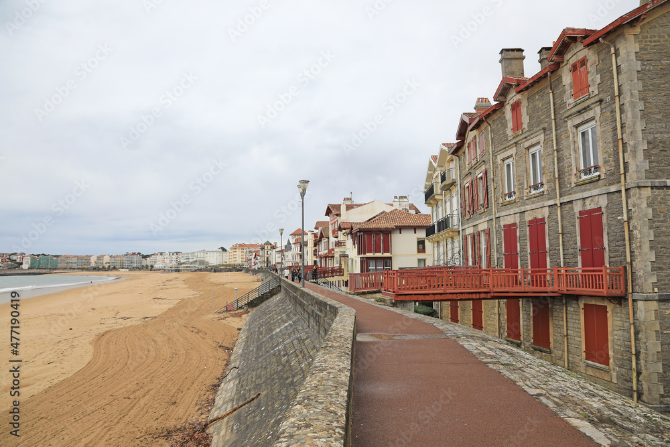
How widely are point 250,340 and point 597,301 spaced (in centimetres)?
1658

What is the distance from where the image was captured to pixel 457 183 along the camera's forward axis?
2453 cm

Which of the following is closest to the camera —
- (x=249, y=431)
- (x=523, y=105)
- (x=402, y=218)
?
(x=249, y=431)

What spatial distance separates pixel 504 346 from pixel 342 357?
575cm

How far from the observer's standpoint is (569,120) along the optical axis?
13.1 meters

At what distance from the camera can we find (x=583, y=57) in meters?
12.5

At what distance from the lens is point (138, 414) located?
1245 cm

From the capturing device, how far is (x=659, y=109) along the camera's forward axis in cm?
1089

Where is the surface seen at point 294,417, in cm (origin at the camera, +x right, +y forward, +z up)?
(-40, 379, -192)

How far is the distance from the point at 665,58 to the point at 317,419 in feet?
45.3

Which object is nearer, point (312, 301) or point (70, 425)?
point (70, 425)

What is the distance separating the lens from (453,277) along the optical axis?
43.5 ft

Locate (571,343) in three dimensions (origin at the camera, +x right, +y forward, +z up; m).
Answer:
(7.99, 12.92, -4.05)

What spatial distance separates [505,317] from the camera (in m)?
17.5

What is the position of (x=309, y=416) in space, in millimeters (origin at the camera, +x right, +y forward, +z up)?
(-254, 3777, -1903)

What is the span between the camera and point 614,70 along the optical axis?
37.0ft

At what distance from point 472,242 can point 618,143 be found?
35.4 feet

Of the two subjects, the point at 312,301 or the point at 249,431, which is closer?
the point at 249,431

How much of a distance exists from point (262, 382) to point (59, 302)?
4372cm

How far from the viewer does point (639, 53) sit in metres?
11.0

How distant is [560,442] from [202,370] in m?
15.5

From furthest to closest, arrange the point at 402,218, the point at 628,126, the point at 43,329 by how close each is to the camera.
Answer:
1. the point at 402,218
2. the point at 43,329
3. the point at 628,126

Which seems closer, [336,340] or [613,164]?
[336,340]
